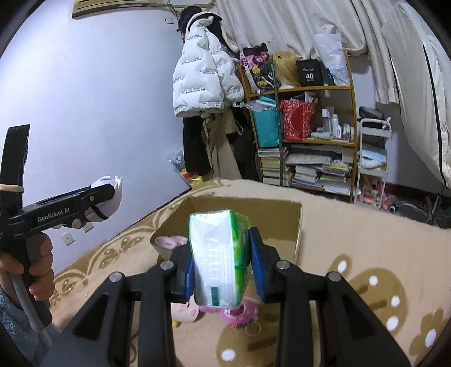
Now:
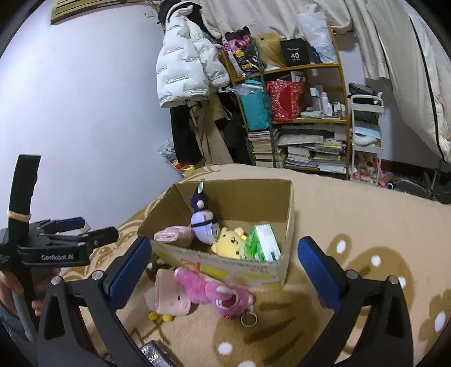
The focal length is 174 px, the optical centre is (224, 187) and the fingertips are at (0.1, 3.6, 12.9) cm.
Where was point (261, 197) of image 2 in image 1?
[273, 217]
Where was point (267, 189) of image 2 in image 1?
[278, 209]
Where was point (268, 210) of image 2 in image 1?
[278, 228]
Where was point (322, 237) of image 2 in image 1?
[324, 258]
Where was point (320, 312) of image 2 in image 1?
[315, 322]
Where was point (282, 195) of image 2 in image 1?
[291, 216]
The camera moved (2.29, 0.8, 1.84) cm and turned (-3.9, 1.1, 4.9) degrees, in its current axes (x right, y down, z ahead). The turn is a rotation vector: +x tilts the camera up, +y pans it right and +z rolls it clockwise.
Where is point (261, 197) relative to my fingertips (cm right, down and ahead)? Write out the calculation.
In image 1: (273, 217)
Lens distortion: small
Corrected for the turn = (273, 217) rotated by (3.9, -1.1, -4.9) degrees = (271, 201)
Disparity in x = 271 - 261 = 10 px
Pixels from centre = 271 - 224 = 47 px
Depth = (focal length * move right - pixels from centre * move ahead) / disparity = (174 * 2.29 - 47 * 1.84) / 10 = (398.46 - 86.48) / 10 = 311.98 / 10 = 31.2 cm
Right of the camera = (x - centre x) * depth / focal length = (261 - 224) * 31.2 / 174 = 6.6 cm
Down from the camera = (y - centre y) * depth / focal length = (197 - 187) * 31.2 / 174 = 1.8 cm
From the fingertips = (right, down, depth) - fingertips = (6.6, 1.8, 31.2) - (0.1, 3.6, 12.9) = (6.5, -1.8, 18.3) cm
Between the fingers? no
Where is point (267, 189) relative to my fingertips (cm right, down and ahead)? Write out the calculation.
In image 1: (278, 209)
Lens distortion: small
Corrected for the turn = (278, 209) rotated by (3.9, -1.1, -4.9) degrees = (275, 192)
Disparity in x = 275 - 267 = 8 px, too small to triangulate
Estimated depth ≈ 29.2 cm
Right of the camera ≈ 7.3 cm
Down from the camera ≈ 0.2 cm
From the fingertips = (right, down, depth) - fingertips = (7.3, 0.2, 29.2) - (0.1, 3.6, 12.9) = (7.2, -3.4, 16.3) cm
Between the fingers? no
